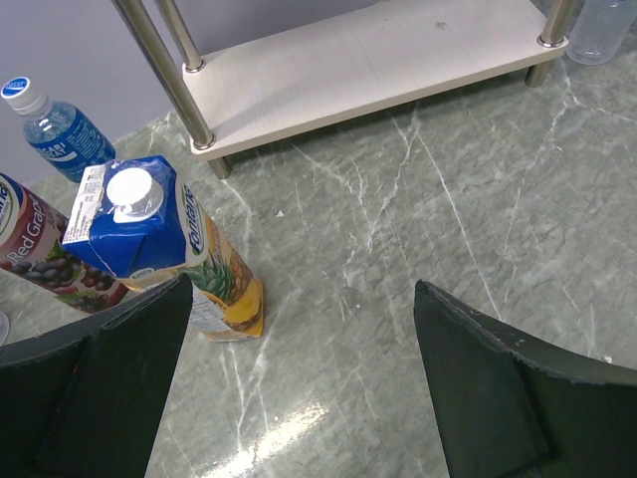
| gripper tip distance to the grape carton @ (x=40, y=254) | 33 centimetres |
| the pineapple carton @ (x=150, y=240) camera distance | 25 centimetres |
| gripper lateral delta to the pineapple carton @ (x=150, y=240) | left by 10 centimetres |
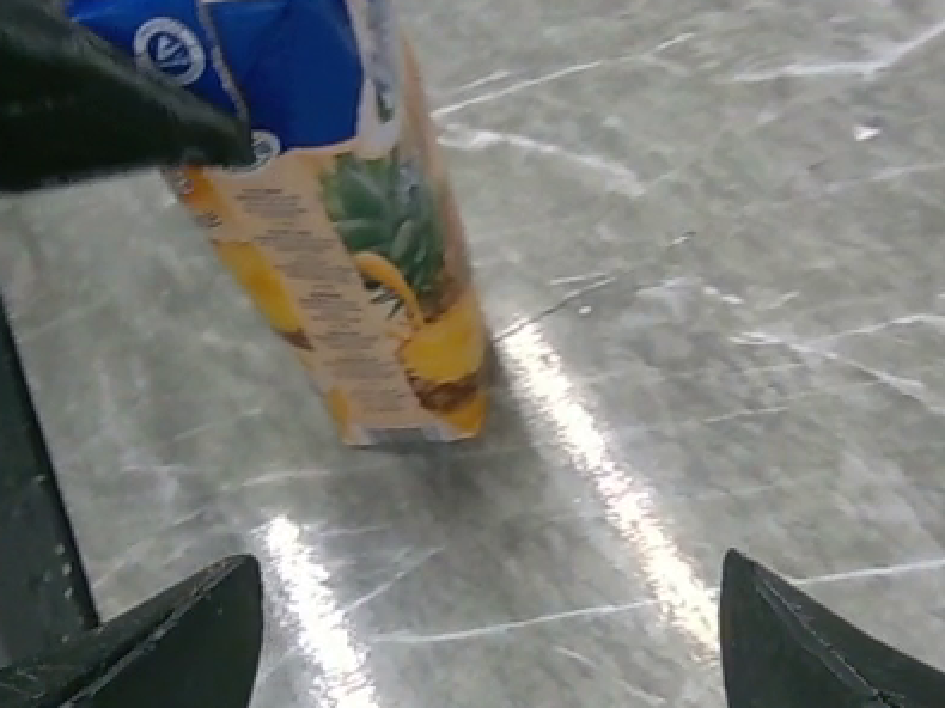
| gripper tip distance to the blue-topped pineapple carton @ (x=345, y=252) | 17 centimetres |
